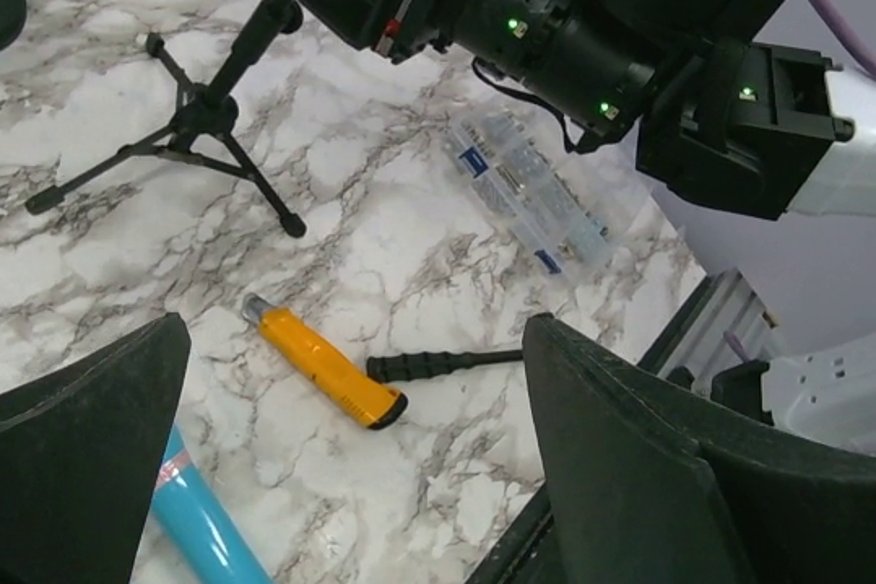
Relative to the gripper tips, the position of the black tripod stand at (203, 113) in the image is higher.
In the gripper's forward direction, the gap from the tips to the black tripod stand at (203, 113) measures 10.0 inches.
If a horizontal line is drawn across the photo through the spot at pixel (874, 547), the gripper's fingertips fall above it.
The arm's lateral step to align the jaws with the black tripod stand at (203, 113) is 4.4 inches left.
